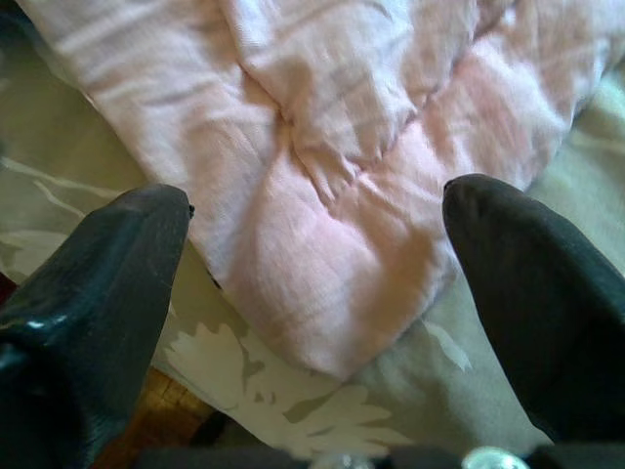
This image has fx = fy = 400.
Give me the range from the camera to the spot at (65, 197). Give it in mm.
132 mm
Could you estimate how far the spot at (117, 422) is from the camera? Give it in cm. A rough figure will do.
7 cm
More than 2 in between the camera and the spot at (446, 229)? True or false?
True
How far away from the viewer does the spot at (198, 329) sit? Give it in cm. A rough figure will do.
12 cm
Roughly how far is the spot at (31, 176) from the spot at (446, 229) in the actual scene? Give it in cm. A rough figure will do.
14 cm
